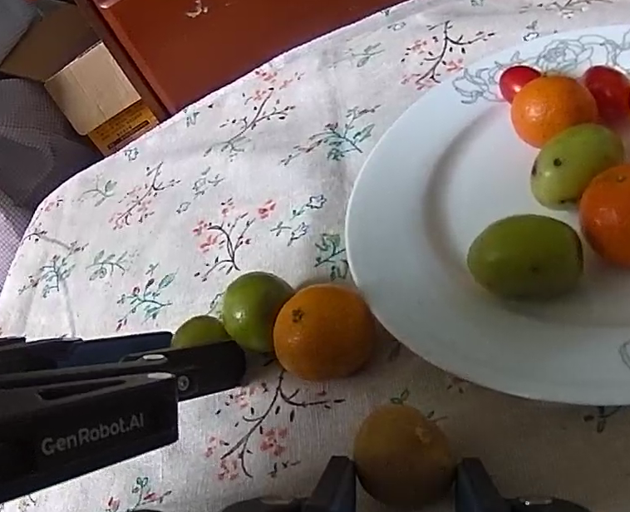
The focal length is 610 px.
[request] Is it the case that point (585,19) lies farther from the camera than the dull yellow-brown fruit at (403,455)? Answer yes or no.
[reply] Yes.
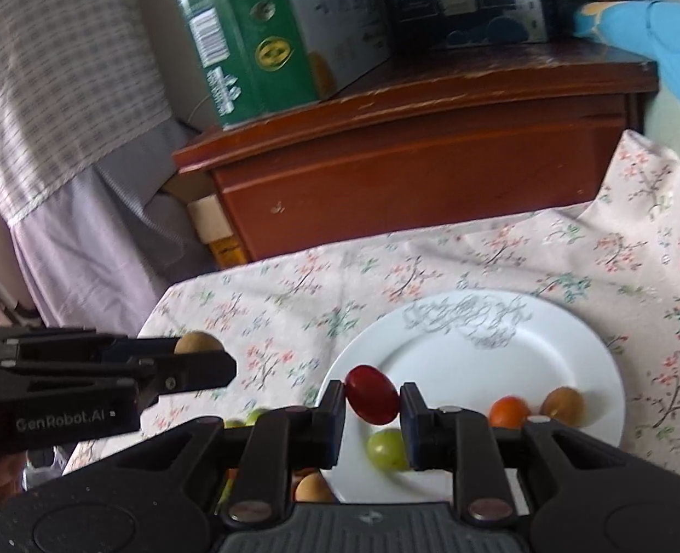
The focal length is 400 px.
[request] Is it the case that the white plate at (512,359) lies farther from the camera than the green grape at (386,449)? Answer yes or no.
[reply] Yes.
